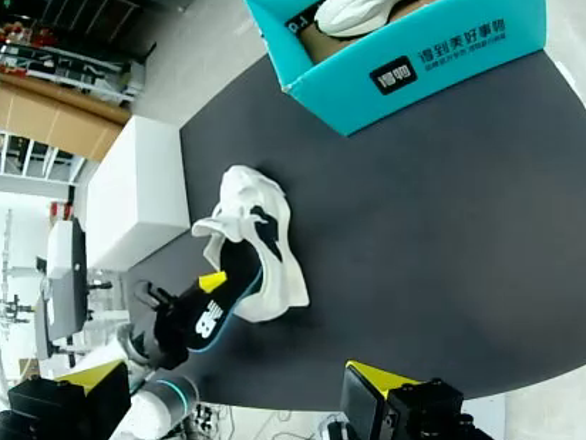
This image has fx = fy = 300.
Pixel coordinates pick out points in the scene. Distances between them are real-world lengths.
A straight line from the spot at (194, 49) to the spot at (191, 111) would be 76cm long.
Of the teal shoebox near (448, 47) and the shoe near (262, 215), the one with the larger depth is the shoe.
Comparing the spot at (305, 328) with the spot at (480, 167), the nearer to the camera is the spot at (480, 167).
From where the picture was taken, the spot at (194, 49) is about 238cm away.
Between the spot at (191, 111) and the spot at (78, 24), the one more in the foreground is the spot at (191, 111).
